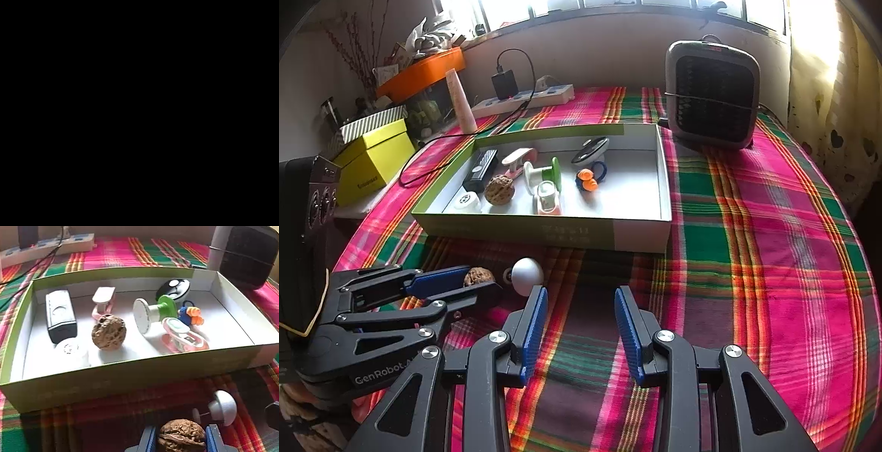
please estimate depth for the box at (x=129, y=383)
13.4 cm.
What is the depth value of the surface at (x=228, y=301)?
23.7 cm.
Give me the range from the camera to the surface at (x=180, y=230).
54.7 cm.
Quick one: depth of the surface at (x=42, y=358)?
15.9 cm.
Of the surface at (x=84, y=365) and the surface at (x=256, y=311), which one is farther from the camera?
The surface at (x=256, y=311).
Determine whether the surface at (x=161, y=383) is positioned at a distance of less than 7 cm from the camera.
No.
